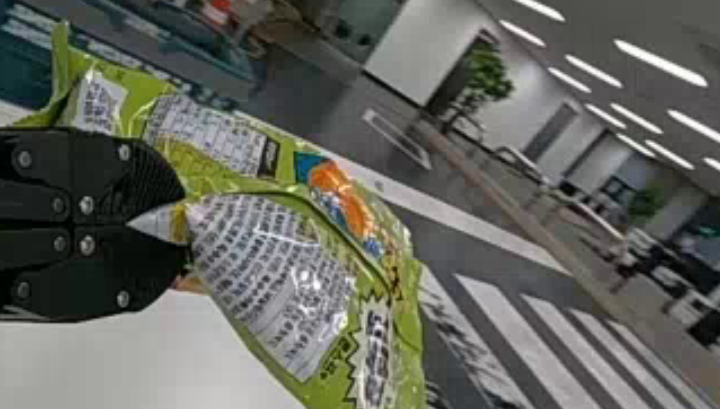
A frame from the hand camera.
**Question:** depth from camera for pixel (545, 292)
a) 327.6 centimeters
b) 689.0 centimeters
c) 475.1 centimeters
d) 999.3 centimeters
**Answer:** c

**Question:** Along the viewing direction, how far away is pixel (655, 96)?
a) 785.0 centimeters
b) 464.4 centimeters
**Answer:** a

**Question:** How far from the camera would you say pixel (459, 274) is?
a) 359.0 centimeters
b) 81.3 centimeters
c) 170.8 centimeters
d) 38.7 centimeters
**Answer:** a

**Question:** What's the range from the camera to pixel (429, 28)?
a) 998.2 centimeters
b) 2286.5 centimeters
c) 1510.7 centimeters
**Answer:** a

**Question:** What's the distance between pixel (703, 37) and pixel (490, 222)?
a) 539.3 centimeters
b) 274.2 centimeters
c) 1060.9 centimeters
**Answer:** b

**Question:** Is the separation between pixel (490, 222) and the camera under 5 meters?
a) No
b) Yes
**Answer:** a

